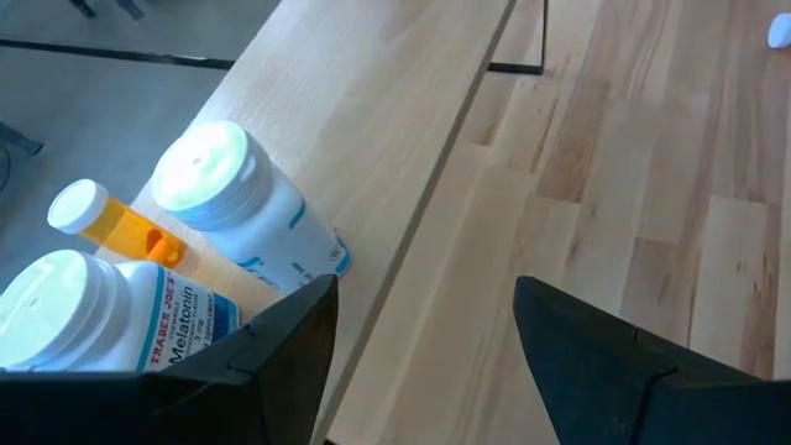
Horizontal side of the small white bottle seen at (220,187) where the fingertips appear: right
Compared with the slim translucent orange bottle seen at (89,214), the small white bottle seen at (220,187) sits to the right in the photo.
